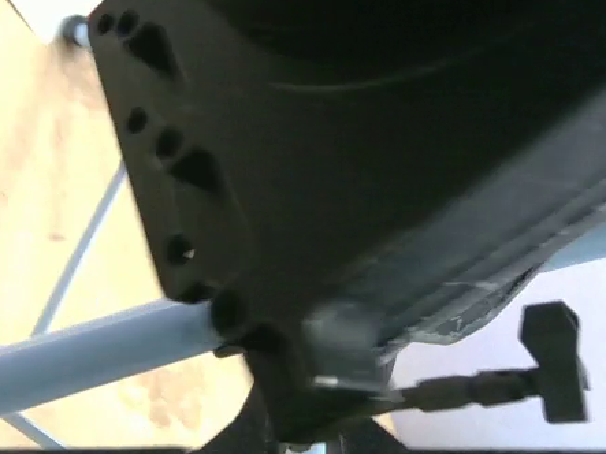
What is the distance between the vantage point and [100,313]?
36.6 cm

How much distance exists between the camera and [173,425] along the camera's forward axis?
38.7cm

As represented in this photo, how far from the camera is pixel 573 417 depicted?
371 mm

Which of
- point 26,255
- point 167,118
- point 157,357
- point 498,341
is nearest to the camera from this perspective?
point 167,118

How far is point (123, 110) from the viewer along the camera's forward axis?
0.077m

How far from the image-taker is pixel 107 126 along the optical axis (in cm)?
41.1

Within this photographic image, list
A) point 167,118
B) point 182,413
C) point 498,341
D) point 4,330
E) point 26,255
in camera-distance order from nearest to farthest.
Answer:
point 167,118 → point 4,330 → point 26,255 → point 182,413 → point 498,341

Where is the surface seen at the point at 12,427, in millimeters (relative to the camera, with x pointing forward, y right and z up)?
(304, -149, -103)

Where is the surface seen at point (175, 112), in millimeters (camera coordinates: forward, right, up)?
(69, -15, 13)

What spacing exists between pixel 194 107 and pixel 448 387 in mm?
402

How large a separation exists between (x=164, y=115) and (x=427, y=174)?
35mm

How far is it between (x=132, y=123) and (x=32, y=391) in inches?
2.91

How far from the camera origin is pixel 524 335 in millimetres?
389

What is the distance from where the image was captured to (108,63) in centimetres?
8.1

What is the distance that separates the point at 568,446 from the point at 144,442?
395 millimetres

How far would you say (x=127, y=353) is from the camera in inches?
4.67

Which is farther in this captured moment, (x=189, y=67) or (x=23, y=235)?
(x=23, y=235)

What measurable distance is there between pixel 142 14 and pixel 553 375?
0.377 meters

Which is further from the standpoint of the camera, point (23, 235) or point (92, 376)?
point (23, 235)

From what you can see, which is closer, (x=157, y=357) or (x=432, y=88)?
(x=432, y=88)

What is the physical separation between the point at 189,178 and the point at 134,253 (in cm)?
34.8

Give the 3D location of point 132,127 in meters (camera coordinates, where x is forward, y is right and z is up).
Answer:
(0.076, -0.022, 0.013)

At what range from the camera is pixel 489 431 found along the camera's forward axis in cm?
57.6
